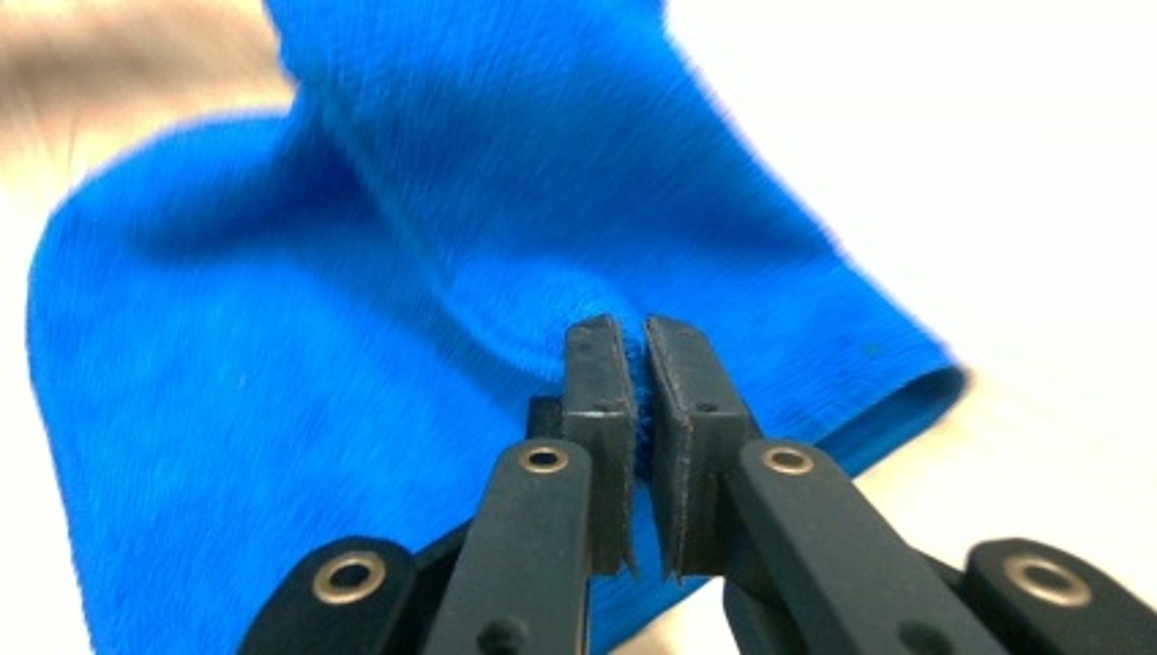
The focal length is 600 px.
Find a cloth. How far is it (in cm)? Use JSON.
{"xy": [320, 277], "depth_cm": 16.1}
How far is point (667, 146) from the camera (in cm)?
13.6
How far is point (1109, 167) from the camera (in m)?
0.177
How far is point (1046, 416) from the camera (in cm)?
13.4
